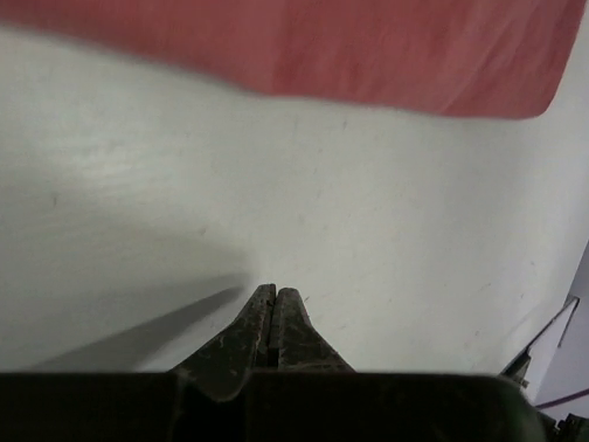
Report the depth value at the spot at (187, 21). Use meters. roughly 0.104 m
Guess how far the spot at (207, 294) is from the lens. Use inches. roughly 5.7 in
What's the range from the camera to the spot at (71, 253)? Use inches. roughly 4.2 in
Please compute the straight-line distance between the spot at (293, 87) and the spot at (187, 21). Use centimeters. roughly 4.0 cm
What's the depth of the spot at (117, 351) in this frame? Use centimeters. roughly 12.6 cm
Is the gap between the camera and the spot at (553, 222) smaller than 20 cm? no
